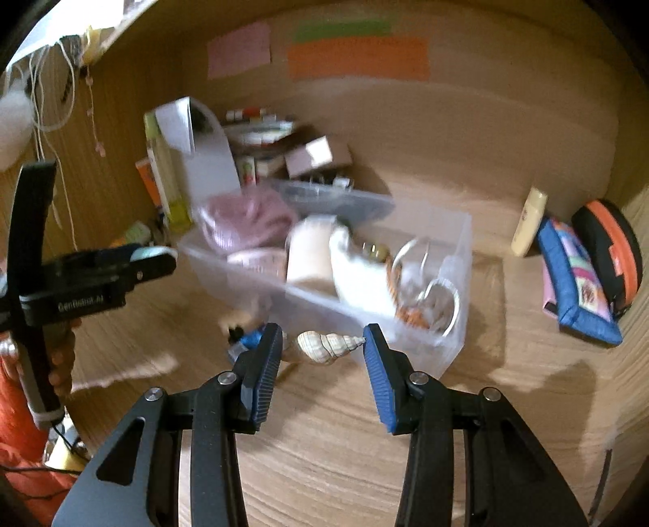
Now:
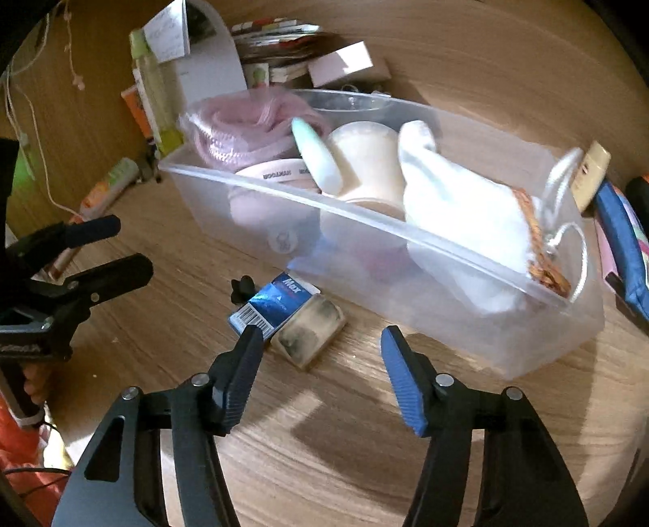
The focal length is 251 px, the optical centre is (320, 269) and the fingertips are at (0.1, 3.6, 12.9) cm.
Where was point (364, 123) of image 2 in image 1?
[317, 218]
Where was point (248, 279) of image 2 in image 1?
[239, 329]
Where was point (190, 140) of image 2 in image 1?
[199, 227]
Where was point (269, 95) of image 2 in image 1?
[254, 191]
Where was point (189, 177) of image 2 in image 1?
[200, 259]
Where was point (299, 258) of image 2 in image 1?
[274, 315]
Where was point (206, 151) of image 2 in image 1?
[211, 238]
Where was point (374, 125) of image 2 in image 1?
[323, 222]
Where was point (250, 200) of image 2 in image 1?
[241, 278]
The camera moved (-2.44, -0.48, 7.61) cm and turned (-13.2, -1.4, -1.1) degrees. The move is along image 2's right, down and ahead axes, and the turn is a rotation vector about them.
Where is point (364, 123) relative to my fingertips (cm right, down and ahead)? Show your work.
Match in image 1: (317, 218)
Lens distortion: too large to triangulate
Depth ≈ 13.8 cm
Right of the camera ≈ 2.8 cm
Down from the camera ≈ -9.3 cm
From the fingertips = (right, down, depth) - fingertips = (2.8, -9.3, 13.8) - (0.1, 3.6, 12.9) = (2.7, -12.9, 0.9) cm
Would closing now pinch that exact spot? no
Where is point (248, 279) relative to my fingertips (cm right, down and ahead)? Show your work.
Match in image 1: (239, 329)
Lens distortion: too large to triangulate
Depth ≈ 15.6 cm
Right of the camera = (x - centre x) × depth / focal length = (248 - 320) × 15.6 / 251 = -4.5 cm
Down from the camera = (y - centre y) × depth / focal length = (279 - 269) × 15.6 / 251 = 0.6 cm
From the fingertips = (right, down, depth) - fingertips = (-4.5, 0.6, 15.6) - (0.1, 3.6, 12.9) = (-4.6, -3.0, 2.7) cm
Would closing now pinch that exact spot? no
